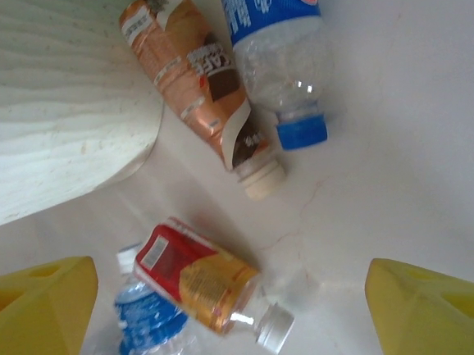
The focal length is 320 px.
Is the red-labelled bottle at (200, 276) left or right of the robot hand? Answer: left
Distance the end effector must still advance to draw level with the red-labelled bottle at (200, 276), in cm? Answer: 10.8
